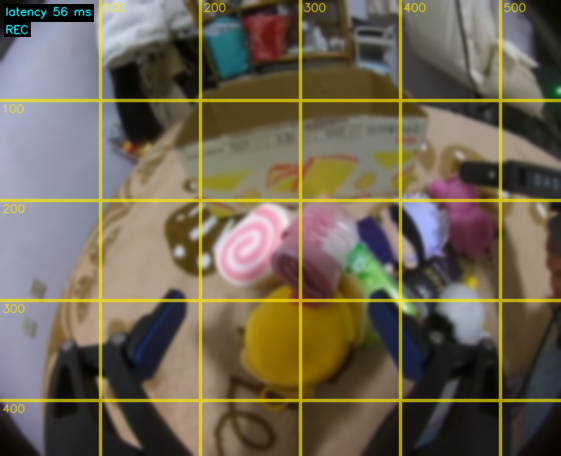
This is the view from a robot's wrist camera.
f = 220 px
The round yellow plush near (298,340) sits 5 inches from the camera.
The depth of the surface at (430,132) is 12 inches.
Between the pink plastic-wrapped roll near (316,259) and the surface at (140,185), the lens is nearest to the pink plastic-wrapped roll near (316,259).
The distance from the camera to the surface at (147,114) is 32 inches.
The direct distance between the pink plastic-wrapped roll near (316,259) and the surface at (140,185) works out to 16 inches.
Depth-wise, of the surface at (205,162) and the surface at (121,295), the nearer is the surface at (205,162).
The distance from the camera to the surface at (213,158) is 7 inches.
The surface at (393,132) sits 6 inches from the camera.
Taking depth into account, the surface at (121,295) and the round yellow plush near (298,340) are 9 inches apart.
